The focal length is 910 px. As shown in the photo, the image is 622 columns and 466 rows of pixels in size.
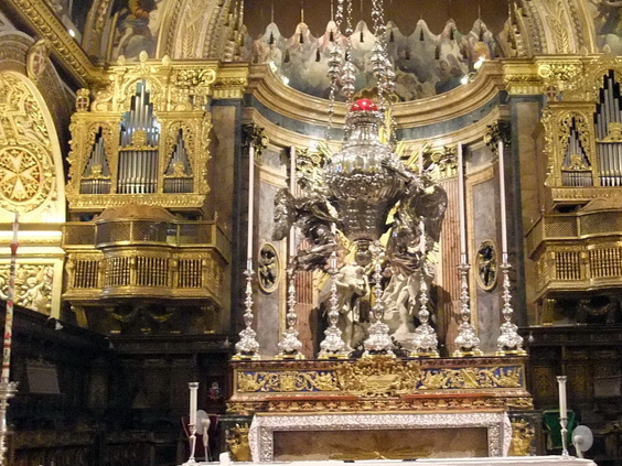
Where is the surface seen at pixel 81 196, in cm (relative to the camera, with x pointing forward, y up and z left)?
(1445, 57, 356)

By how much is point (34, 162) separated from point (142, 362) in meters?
3.59

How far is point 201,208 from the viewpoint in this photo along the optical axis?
47.0 feet

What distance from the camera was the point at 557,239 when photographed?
13275 mm

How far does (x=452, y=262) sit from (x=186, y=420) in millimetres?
5606

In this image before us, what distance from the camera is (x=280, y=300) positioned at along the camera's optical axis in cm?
1598

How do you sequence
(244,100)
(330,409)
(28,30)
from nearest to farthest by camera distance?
(330,409)
(28,30)
(244,100)

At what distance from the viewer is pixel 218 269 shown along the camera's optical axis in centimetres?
1451

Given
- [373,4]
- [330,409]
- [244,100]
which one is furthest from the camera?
[244,100]

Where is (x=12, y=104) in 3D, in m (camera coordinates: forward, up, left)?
(13.86, 1.92, 4.41)

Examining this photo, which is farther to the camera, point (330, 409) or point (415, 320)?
point (415, 320)

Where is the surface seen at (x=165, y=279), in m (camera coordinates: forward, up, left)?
(13.66, -0.68, 2.13)

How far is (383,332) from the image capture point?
9533mm

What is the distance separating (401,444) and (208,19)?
9.47m

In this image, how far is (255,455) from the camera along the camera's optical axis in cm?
879

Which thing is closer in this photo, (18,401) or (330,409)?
(330,409)

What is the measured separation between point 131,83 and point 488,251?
6.75 m

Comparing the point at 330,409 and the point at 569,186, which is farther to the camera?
the point at 569,186

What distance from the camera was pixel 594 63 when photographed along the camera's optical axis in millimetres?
14555

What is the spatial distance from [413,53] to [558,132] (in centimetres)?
491

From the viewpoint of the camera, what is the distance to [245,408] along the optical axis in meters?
9.20

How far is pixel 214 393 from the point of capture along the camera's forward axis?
14341mm

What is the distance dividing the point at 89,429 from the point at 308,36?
605 centimetres
